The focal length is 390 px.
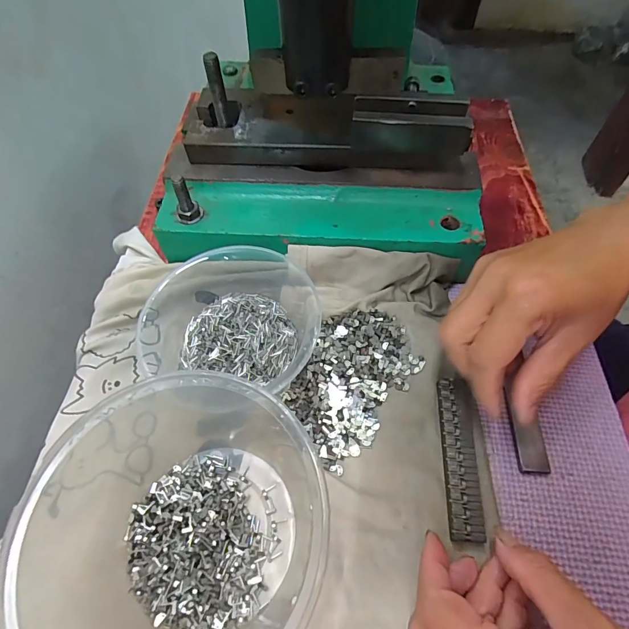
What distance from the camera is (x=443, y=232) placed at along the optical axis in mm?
297

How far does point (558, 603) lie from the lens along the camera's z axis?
0.17 meters

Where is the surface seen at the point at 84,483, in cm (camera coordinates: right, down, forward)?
(-14.9, 11.0, 25.0)

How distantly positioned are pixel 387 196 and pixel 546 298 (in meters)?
0.15

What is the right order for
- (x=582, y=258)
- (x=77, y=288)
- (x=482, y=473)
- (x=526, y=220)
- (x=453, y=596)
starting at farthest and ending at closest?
(x=77, y=288) > (x=526, y=220) > (x=482, y=473) > (x=582, y=258) > (x=453, y=596)

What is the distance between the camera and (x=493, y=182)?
1.343ft

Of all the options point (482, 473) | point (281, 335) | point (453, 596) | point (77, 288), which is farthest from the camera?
point (77, 288)

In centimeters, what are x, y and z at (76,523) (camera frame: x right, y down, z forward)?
(-14.4, 12.7, 23.5)

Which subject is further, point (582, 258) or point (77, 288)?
point (77, 288)

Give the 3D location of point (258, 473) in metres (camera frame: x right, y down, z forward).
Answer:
(-0.036, 0.105, 0.254)

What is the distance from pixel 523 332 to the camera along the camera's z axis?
20.1 centimetres

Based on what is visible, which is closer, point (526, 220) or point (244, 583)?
point (244, 583)

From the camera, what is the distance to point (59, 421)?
0.28 metres

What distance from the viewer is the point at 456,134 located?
0.28 metres

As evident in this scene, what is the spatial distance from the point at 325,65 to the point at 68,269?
42.2cm

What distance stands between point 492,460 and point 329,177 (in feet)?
0.78

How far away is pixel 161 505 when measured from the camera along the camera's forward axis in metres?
0.24

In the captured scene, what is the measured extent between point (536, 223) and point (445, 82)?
0.580 ft

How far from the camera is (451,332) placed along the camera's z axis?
0.22 meters

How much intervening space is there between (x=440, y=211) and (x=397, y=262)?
0.06 m

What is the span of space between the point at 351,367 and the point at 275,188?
155mm

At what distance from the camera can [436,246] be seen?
29.5 cm
